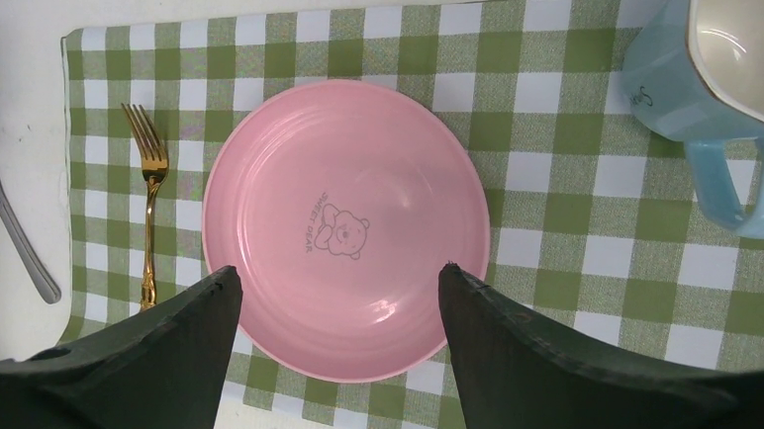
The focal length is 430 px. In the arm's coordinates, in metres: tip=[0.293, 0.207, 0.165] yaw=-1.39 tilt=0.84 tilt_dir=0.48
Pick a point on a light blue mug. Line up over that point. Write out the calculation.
Light blue mug: at (692, 76)
Going straight down, the gripper lands at: (412, 231)
Error right in the picture ~ 0.115 m
Error up in the picture ~ 0.068 m
Picture right, in the arm's axes = (cos(yaw), sin(yaw)) = (cos(-1.39), sin(-1.39)) = (0.180, -0.984)
Picture up, in the arm's axes = (-sin(yaw), cos(yaw)) = (0.984, 0.180)
Move = error right * picture right + error up * picture up = 0.115 * (0.180, -0.984) + 0.068 * (0.984, 0.180) = (0.088, -0.101) m
Target = tip + move = (0.293, 0.207) + (0.088, -0.101) = (0.381, 0.106) m
Distance to move = sqrt(0.088**2 + (-0.101)**2) = 0.134 m
Lined up before moving (within 0.02 m)? 0.134 >= 0.02, so no
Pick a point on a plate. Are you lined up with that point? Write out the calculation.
Plate: at (345, 207)
Going straight down, the gripper lands at: (412, 231)
Error right in the picture ~ -0.047 m
Error up in the picture ~ 0.017 m
Picture right, in the arm's axes = (cos(yaw), sin(yaw)) = (cos(-1.39), sin(-1.39)) = (0.180, -0.984)
Picture up, in the arm's axes = (-sin(yaw), cos(yaw)) = (0.984, 0.180)
Move = error right * picture right + error up * picture up = -0.047 * (0.180, -0.984) + 0.017 * (0.984, 0.180) = (0.008, 0.049) m
Target = tip + move = (0.293, 0.207) + (0.008, 0.049) = (0.301, 0.256) m
Distance to move = sqrt(0.008**2 + 0.049**2) = 0.050 m
Lined up (within 0.02 m)? 0.050 >= 0.02, so no
